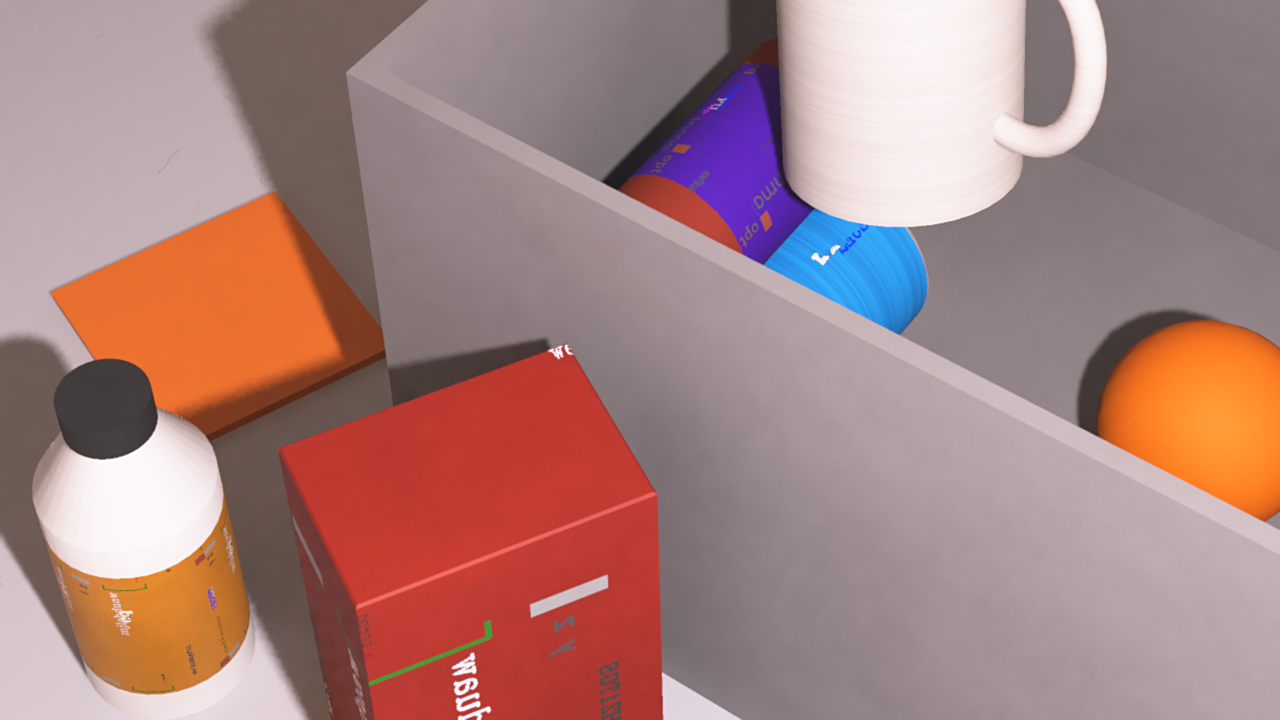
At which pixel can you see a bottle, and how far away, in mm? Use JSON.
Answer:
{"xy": [142, 546], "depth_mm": 841}

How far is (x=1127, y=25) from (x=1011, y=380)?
0.14 m

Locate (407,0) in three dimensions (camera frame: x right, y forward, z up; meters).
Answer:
(-0.099, 1.146, 0.153)

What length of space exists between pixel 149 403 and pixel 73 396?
0.02 meters

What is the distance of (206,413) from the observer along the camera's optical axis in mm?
994

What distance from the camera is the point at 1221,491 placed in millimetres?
902

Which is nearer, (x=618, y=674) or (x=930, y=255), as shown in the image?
(x=618, y=674)

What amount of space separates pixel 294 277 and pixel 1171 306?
335mm

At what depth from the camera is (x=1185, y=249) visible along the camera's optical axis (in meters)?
1.04

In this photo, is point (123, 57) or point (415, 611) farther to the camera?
point (123, 57)

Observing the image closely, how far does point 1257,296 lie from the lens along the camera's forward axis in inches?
40.23

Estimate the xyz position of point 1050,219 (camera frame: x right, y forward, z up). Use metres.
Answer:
(0.160, 1.050, 0.055)

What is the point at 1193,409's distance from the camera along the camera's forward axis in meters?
0.90

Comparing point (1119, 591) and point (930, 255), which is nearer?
point (1119, 591)

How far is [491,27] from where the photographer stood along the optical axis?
842mm

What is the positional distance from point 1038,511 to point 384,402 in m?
0.34

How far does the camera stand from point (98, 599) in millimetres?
862

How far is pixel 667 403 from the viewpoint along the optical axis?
806 mm
